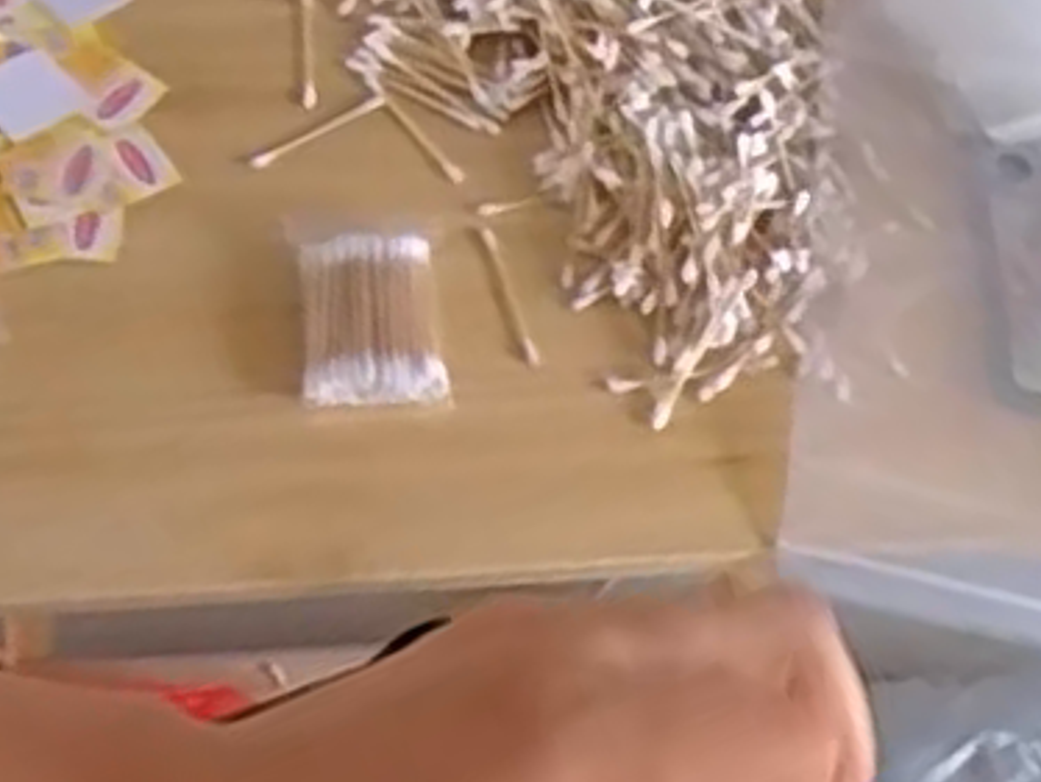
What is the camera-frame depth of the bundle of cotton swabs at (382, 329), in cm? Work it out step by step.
Edges: (372, 229), (372, 407)
True span parallel to the image plane ≈ 7.2 cm
Apparent span = 407 - 229 = 178 px
Focal length ≈ 1700 px
Depth = focal length * true span / apparent span = 1700 * 7.2 / 178 = 68.8 cm
